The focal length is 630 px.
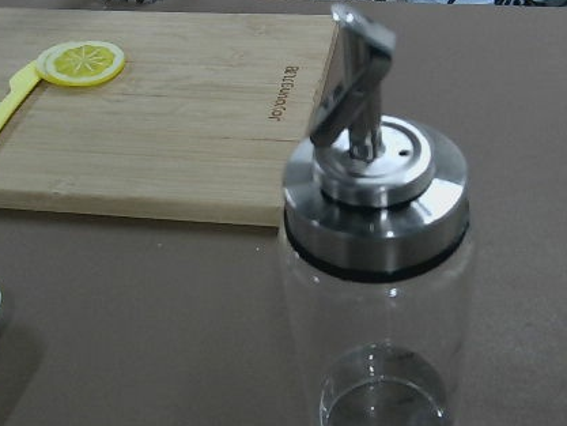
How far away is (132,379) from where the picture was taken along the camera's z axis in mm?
323

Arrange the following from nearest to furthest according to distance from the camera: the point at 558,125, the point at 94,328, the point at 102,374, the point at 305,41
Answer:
1. the point at 102,374
2. the point at 94,328
3. the point at 558,125
4. the point at 305,41

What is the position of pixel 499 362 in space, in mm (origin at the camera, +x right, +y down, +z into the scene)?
(106, 74, 305)

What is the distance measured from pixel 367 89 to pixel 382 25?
0.427m

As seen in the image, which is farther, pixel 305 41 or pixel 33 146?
pixel 305 41

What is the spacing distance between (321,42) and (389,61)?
0.378 m

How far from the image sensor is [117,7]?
602 mm

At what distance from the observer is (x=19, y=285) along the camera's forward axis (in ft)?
1.233

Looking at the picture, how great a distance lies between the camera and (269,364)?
1.050 feet

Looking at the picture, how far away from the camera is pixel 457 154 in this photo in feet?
0.553

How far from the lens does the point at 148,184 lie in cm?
40.3

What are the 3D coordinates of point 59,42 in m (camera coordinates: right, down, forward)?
(-0.190, -0.145, 0.544)

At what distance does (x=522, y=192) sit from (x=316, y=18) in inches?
9.73

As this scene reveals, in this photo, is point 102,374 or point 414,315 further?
point 102,374

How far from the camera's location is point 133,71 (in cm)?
50.1

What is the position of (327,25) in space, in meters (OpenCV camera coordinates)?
(0.037, -0.159, 0.524)

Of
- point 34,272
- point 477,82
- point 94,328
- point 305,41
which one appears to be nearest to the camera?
point 94,328

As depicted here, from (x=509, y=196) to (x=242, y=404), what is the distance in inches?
8.05

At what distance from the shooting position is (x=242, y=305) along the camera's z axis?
348mm

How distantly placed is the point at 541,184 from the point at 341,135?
0.885 feet

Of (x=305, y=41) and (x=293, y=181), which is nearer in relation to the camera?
(x=293, y=181)

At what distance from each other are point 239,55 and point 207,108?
0.073 m

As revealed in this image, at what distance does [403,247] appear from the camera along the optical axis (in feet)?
0.514
